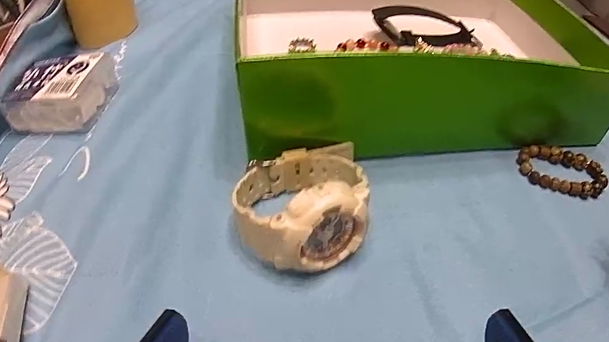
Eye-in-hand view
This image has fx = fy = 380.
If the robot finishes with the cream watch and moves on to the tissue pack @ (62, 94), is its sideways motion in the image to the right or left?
left
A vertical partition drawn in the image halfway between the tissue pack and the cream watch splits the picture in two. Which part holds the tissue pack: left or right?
left
